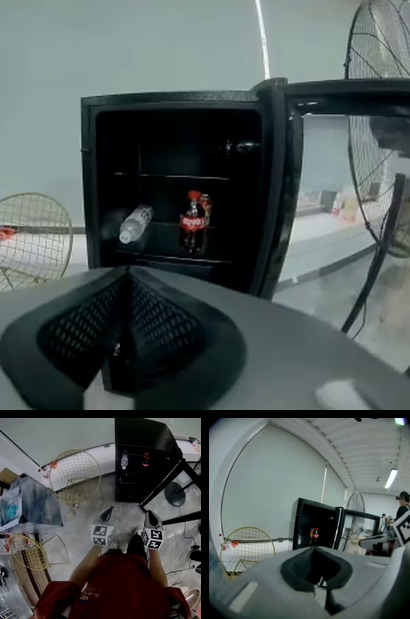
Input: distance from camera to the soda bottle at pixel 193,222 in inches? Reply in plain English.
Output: Approximately 19.6 inches.
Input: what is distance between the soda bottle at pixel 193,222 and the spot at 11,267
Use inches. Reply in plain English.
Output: Estimated: 35.0 inches.
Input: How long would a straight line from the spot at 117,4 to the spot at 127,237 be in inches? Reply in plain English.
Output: Around 42.5 inches.
